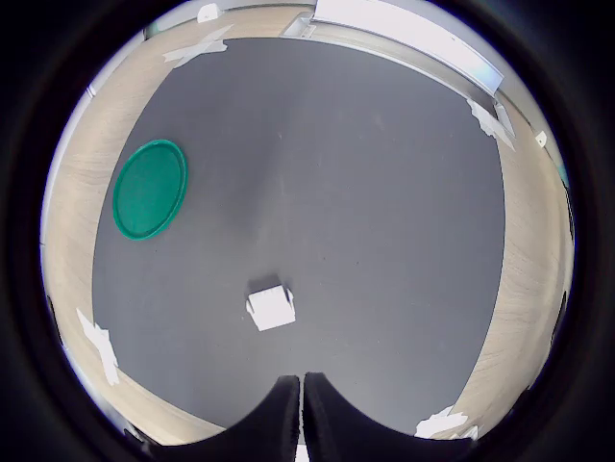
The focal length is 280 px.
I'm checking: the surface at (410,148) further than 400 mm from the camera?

No

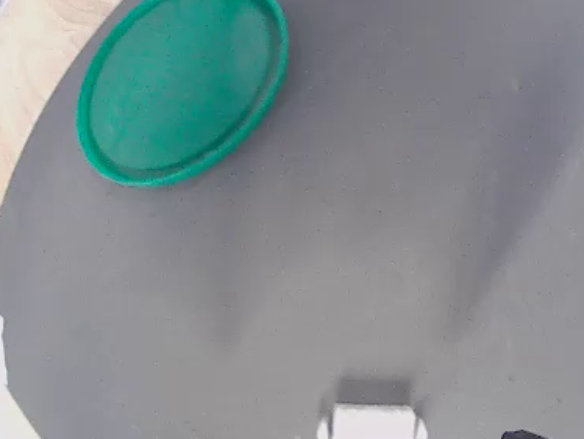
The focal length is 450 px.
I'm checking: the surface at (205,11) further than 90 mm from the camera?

Yes

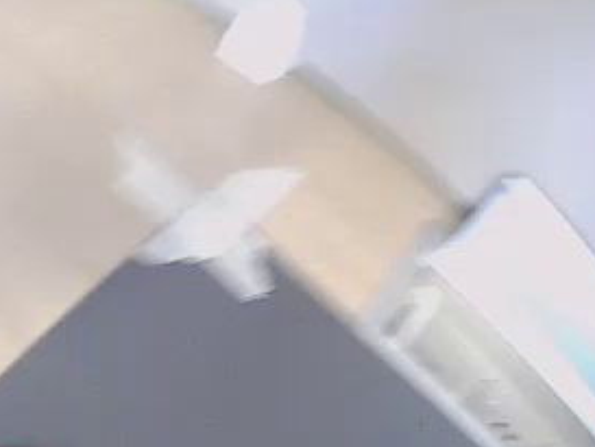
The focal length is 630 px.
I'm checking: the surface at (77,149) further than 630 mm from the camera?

No

